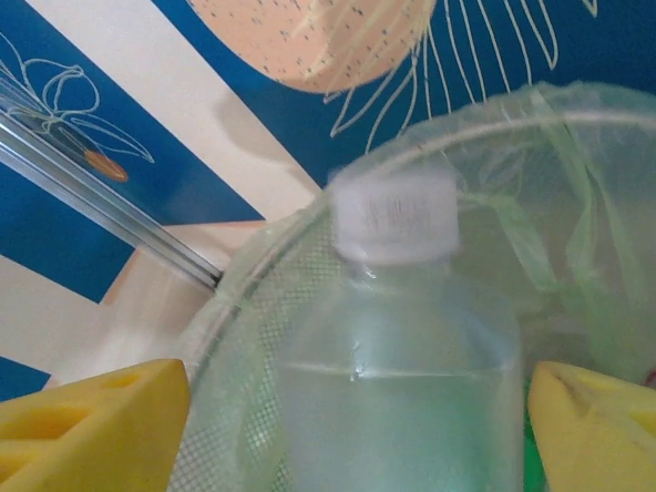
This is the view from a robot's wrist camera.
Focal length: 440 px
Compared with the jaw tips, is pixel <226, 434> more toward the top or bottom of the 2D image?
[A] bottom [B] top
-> [A]
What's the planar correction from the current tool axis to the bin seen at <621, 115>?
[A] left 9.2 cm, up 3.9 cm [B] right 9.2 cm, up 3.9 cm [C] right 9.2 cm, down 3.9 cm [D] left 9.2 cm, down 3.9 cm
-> [B]
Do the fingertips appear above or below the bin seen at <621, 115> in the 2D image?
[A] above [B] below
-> [B]
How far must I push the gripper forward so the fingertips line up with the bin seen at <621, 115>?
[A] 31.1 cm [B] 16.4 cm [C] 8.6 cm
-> [C]
